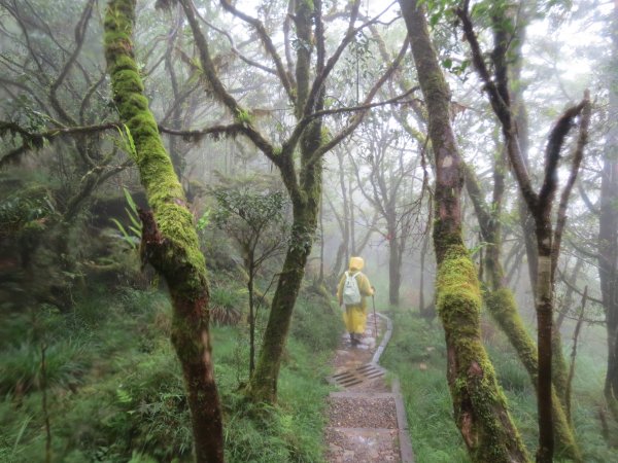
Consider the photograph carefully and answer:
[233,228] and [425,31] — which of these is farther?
[233,228]

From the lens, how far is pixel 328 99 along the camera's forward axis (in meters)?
6.77

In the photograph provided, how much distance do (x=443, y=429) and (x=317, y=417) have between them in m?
1.98

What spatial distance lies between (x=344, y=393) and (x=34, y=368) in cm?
483

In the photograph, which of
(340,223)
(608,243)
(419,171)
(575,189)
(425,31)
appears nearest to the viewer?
(425,31)

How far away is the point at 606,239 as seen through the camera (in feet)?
32.9

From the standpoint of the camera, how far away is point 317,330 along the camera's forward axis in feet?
31.9

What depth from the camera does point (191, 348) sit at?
2217mm

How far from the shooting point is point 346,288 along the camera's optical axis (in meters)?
9.79

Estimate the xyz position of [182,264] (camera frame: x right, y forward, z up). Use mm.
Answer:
(-772, 2223, -205)

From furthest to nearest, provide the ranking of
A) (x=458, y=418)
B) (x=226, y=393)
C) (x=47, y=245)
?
1. (x=47, y=245)
2. (x=226, y=393)
3. (x=458, y=418)

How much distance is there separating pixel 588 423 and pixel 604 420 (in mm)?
512

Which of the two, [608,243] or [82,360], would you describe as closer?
[82,360]

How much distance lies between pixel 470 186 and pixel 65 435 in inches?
264

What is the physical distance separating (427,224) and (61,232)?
7040 mm

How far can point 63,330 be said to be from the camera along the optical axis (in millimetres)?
5918

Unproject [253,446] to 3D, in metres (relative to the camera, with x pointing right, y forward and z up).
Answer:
(-0.64, 4.21, -2.49)

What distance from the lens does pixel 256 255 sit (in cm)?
1231

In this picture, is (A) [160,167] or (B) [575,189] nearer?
(A) [160,167]

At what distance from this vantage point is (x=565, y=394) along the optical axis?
4.76 m

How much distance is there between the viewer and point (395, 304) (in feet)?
49.6

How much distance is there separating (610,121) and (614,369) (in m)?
5.95

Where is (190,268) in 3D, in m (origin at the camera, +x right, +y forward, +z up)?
(-0.74, 2.25, -0.23)
